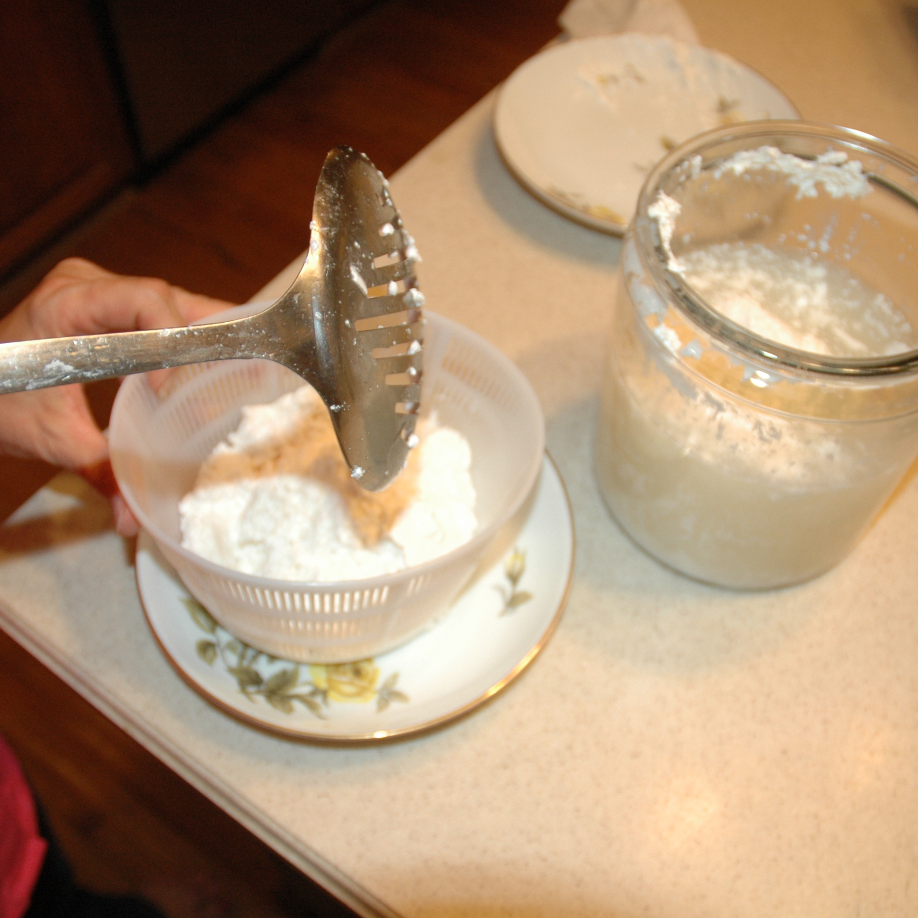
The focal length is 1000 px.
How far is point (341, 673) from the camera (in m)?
0.390
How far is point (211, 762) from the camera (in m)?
0.379
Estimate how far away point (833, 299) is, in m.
0.448
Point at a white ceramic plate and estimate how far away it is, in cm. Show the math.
Pixel: (390, 675)
Edge pixels: (187, 680), (560, 609)
Size in the image = sqrt((560 - 187)^2 + (680 - 609)^2) = 380 px
Actual size ≈ 14.8 cm
Distance from the camera = focal length * actual size / size in the image = 1000 * 14.8 / 380 = 38.9 cm
